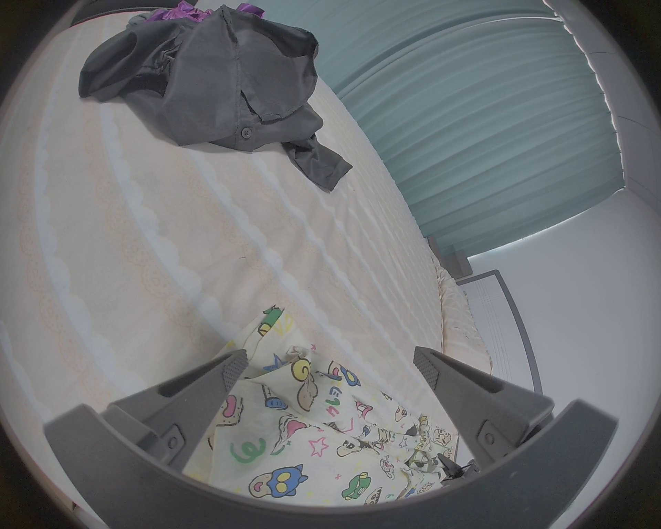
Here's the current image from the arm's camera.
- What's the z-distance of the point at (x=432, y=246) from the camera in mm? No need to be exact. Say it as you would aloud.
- One thousand four hundred twenty-eight millimetres.
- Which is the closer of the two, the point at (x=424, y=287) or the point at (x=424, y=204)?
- The point at (x=424, y=287).
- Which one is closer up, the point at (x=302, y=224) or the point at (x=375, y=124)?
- The point at (x=302, y=224).
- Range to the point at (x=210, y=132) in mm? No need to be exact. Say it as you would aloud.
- One hundred thirty-three millimetres.
